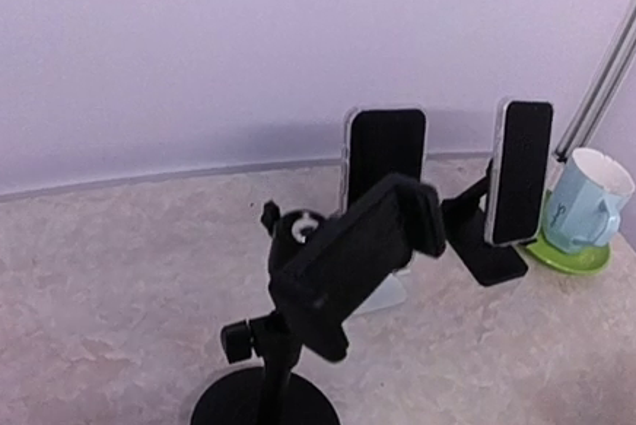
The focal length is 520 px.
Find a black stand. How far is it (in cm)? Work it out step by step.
Pixel: (493, 265)
Edges: (462, 193), (499, 282)
Size in the image = sqrt((499 - 462)^2 + (282 - 193)^2) = 96 px
Real size ≈ 10.7 cm
Distance = focal length * real size / size in the image = 520 * 10.7 / 96 = 58.0 cm
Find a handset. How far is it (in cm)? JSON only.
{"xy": [522, 129], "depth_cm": 47.0}
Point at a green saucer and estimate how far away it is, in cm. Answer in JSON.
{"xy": [588, 262], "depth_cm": 58.4}
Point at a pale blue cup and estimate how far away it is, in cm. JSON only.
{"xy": [594, 189], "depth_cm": 51.5}
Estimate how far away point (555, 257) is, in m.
0.578
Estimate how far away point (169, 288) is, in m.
0.433
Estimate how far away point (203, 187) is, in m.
0.531
